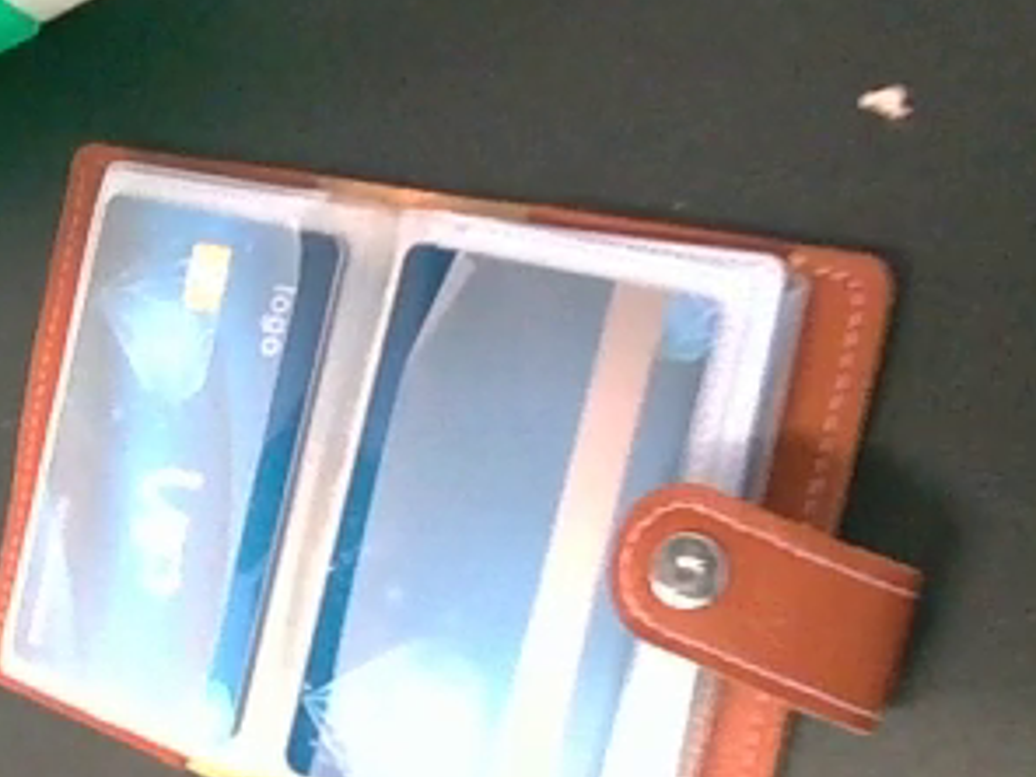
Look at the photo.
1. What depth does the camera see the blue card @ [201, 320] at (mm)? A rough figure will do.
230 mm.
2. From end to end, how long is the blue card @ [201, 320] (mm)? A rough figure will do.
88 mm.
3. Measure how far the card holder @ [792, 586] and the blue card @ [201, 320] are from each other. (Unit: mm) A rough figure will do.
114 mm.
